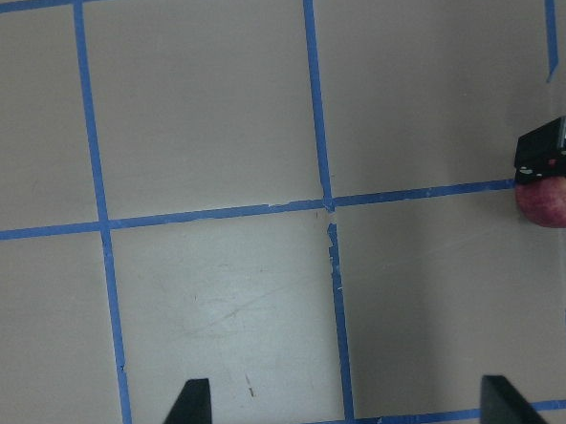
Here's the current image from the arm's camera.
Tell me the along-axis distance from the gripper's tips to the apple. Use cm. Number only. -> 25.1
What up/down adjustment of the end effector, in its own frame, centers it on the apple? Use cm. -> up 5.3
